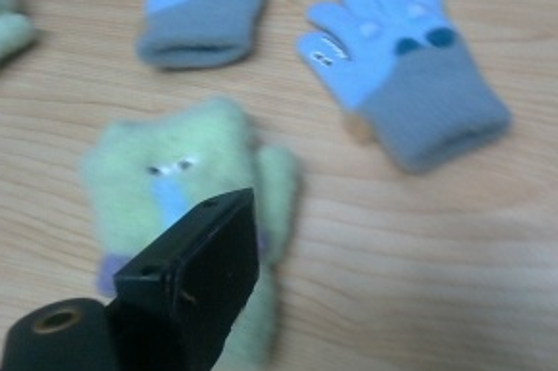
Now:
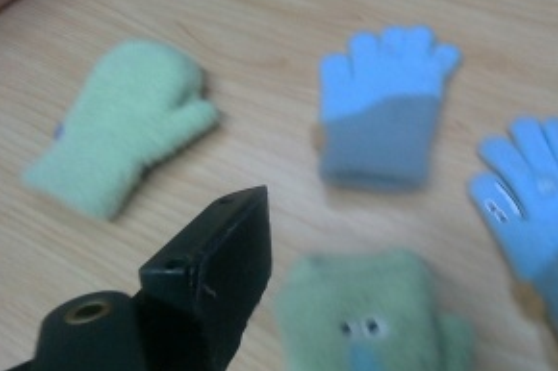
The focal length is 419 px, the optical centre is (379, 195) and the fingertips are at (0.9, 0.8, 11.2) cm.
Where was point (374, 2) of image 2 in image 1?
out of view
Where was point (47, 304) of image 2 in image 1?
out of view
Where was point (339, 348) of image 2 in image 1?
[146, 186]
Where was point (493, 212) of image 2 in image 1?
[319, 60]
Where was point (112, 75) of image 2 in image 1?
out of view
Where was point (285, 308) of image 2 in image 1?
[89, 166]
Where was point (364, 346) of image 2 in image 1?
[173, 179]
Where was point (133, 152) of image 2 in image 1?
out of view
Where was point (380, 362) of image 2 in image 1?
[188, 188]
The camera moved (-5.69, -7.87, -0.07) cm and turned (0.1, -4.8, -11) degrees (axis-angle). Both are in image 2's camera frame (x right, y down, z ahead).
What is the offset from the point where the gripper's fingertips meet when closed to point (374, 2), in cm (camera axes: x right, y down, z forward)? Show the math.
Match in image 1: out of view, so can't triangulate
Estimated depth ≈ 30.9 cm
Right of the camera = (x - centre x) · depth / focal length = (374 - 379) · 30.9 / 419 = -0.4 cm
Down from the camera = (y - centre y) · depth / focal length = (2 - 195) · 30.9 / 419 = -14.2 cm
From the fingertips = (right, down, depth) - fingertips = (-0.4, -14.2, 30.9) - (0.9, 0.8, 11.2) = (-1.3, -15.0, 19.7) cm
Between the fingers? no
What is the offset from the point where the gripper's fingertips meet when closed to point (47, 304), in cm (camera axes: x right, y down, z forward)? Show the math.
Match in image 1: out of view, so can't triangulate
Estimated depth ≈ 20.1 cm
Right of the camera ≈ -16.1 cm
Down from the camera ≈ 5.3 cm
From the fingertips = (right, down, depth) - fingertips = (-16.1, 5.3, 20.1) - (0.9, 0.8, 11.2) = (-17.0, 4.5, 8.9) cm
Between the fingers? no
